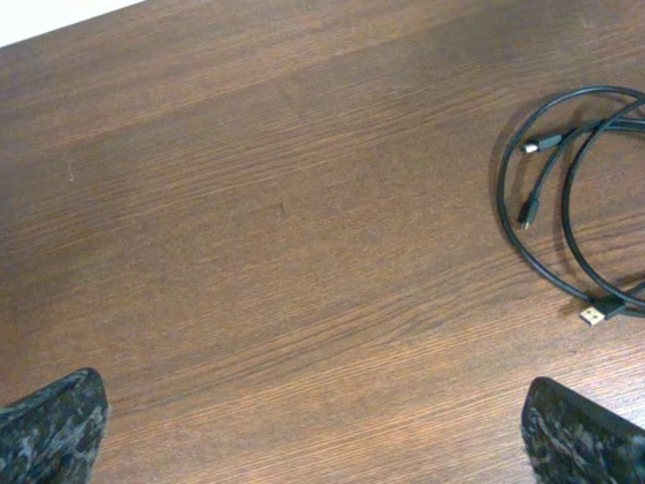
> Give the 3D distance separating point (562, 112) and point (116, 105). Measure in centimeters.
Approximately 43.6 centimeters
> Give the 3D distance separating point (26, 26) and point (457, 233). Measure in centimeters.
Approximately 50.2 centimeters
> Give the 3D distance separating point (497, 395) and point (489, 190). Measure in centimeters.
Approximately 17.2 centimeters
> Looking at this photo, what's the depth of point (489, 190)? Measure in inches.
Approximately 15.1 inches
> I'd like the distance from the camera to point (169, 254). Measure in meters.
Approximately 0.397 meters
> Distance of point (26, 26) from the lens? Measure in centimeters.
Approximately 46.9 centimeters
